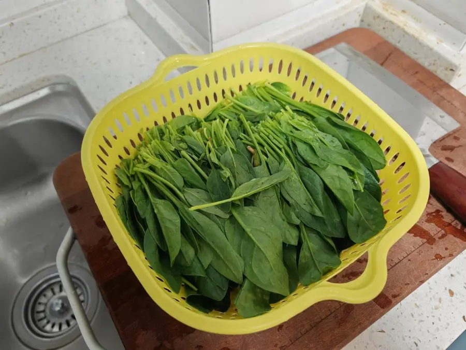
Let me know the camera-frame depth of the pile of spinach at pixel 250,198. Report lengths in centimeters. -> 45.1 centimeters
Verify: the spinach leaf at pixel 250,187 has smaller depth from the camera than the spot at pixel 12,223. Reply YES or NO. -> YES
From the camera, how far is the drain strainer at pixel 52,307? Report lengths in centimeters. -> 62.3 centimeters
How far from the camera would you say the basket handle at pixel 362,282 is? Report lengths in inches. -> 15.2 inches
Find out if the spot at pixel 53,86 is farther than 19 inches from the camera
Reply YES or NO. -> YES
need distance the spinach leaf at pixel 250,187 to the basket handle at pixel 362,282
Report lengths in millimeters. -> 113 millimeters
